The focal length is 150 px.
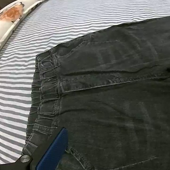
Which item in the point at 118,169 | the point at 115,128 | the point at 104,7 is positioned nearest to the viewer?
the point at 118,169

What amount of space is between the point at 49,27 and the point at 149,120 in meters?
0.50

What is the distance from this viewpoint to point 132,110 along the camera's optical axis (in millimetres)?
237

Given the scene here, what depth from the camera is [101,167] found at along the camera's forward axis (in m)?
0.20

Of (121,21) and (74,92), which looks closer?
(74,92)

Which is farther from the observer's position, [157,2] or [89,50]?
[157,2]

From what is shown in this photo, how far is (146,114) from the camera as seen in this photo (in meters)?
0.23

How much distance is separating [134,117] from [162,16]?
376 mm

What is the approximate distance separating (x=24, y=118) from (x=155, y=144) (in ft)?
0.89

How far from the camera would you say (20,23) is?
2.282ft

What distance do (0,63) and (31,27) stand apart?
229mm

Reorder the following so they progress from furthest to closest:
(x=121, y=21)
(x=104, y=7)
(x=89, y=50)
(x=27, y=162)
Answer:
(x=104, y=7) → (x=121, y=21) → (x=89, y=50) → (x=27, y=162)

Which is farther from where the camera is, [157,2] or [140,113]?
[157,2]

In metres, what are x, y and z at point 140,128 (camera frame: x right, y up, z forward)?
(0.088, -0.071, 0.216)

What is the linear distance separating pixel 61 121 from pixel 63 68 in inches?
5.22

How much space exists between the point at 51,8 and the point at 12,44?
0.30 meters

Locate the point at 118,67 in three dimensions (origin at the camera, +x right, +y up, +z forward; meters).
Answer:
(0.072, 0.039, 0.301)

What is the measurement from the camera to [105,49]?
0.35 m

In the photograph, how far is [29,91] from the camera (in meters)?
0.35

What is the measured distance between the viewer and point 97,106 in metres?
0.26

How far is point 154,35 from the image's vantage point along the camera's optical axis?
1.126ft

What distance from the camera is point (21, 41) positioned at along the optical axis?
53.3 centimetres

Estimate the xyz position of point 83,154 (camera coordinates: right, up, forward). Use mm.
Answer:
(-8, -111, 216)
